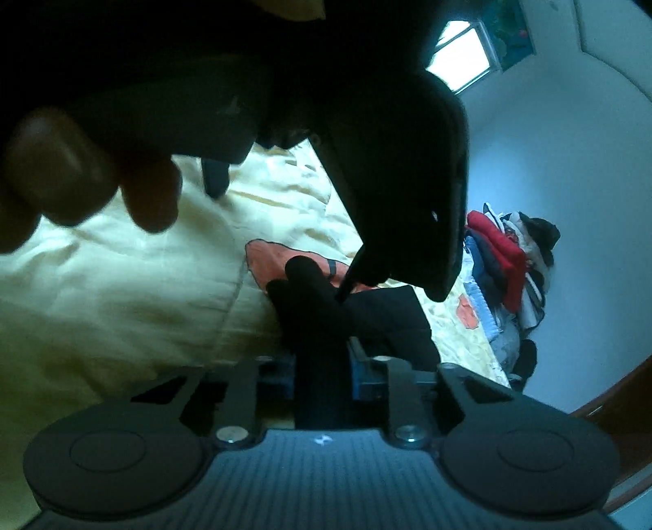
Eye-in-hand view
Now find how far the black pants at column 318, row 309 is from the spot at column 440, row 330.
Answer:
26.8 cm
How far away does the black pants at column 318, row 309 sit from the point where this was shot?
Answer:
17.0 cm
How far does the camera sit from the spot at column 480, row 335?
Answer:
62.4 cm
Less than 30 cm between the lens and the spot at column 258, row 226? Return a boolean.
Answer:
true
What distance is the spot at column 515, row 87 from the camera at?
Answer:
226.1 cm
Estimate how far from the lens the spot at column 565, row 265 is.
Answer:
193.5 cm
